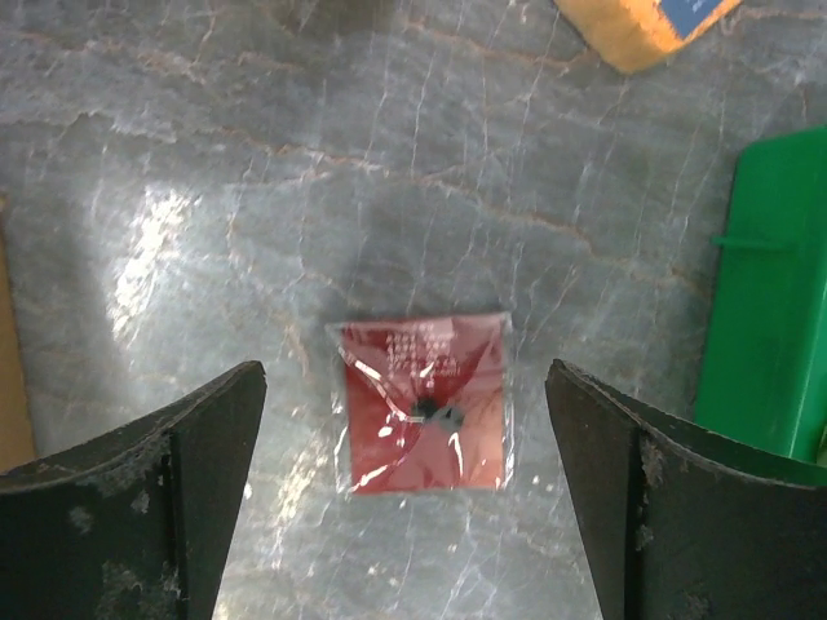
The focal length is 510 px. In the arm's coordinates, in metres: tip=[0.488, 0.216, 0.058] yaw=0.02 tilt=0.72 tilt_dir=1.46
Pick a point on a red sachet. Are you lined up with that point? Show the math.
Red sachet: pixel (420, 403)
Spot straight below the gripper: (392, 342)
Offset right in the picture ≈ 0.010 m
Offset up in the picture ≈ -0.025 m
Picture right, in the arm's axes = (cos(yaw), sin(yaw)) = (cos(0.02), sin(0.02)) = (1.000, 0.020)
Picture up, in the arm's axes = (-sin(yaw), cos(yaw)) = (-0.020, 1.000)
Move = offset right * picture right + offset up * picture up = 0.010 * (1.000, 0.020) + (-0.025) * (-0.020, 1.000) = (0.011, -0.025) m
Goal = tip + move = (0.488, 0.216) + (0.011, -0.025) = (0.499, 0.191) m
Length of the move = sqrt(0.011^2 + (-0.025)^2) = 0.027 m
Lined up (within 0.02 m)? 0.027 >= 0.02, so no
